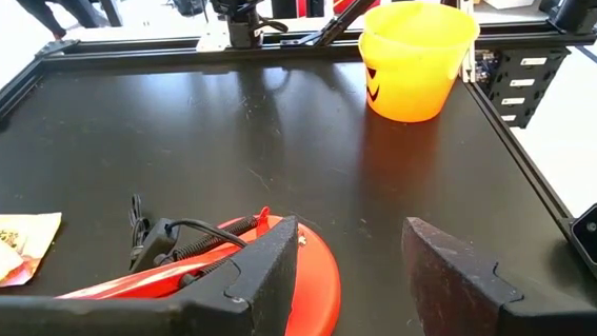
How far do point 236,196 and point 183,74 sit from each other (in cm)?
30.2

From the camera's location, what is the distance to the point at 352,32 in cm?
63.1

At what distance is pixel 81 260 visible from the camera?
0.341 meters

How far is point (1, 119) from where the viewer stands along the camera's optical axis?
1.694ft

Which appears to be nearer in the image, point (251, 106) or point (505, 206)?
point (505, 206)

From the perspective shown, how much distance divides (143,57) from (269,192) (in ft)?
1.286

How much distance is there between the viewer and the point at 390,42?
1.294 ft

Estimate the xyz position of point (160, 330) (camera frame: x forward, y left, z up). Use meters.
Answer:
(0.035, 0.014, -0.017)

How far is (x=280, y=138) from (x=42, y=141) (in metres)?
0.328

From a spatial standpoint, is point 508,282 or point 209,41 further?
point 209,41

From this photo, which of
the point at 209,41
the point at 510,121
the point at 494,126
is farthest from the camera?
the point at 510,121

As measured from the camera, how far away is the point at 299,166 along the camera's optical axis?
42.1 cm

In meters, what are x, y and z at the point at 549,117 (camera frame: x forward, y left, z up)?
(1.786, -1.351, 0.273)

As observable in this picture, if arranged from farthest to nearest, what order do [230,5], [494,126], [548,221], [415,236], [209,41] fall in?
[209,41] > [230,5] > [494,126] > [548,221] > [415,236]

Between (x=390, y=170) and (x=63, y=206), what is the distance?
1.249ft

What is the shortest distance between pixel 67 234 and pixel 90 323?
401 millimetres

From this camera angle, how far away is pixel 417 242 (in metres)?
0.087

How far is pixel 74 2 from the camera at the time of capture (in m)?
1.960

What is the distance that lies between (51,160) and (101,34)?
360 millimetres

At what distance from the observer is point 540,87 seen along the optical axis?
66.2cm

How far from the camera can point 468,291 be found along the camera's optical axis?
2.52 inches

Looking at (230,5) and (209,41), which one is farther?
(209,41)

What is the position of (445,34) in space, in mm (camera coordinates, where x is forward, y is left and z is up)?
(462, -202, 183)
